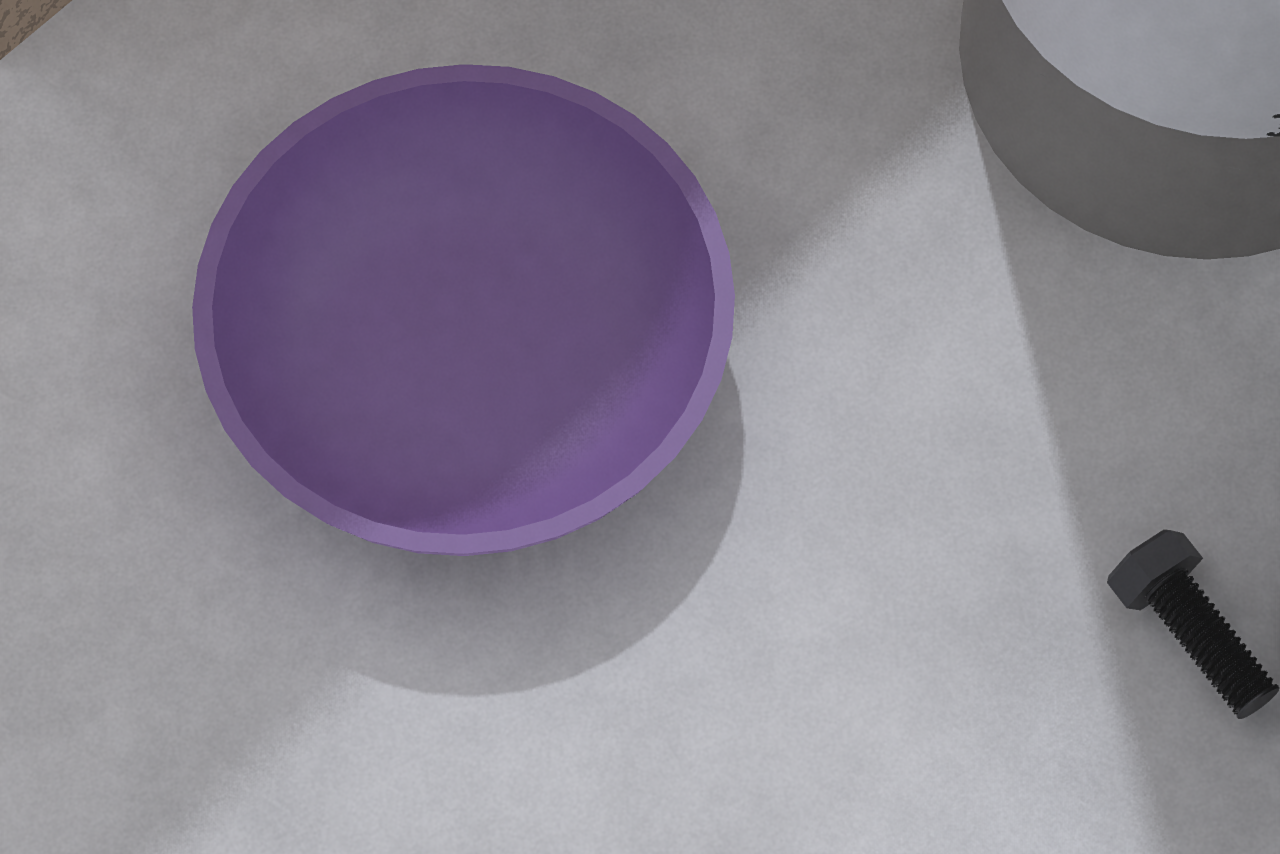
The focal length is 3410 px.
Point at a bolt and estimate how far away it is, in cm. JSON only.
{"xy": [1191, 618], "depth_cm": 50.4}
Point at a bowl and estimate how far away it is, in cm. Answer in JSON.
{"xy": [463, 309], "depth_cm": 53.2}
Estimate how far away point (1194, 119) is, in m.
0.499
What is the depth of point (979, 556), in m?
0.519
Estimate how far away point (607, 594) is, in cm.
51.7
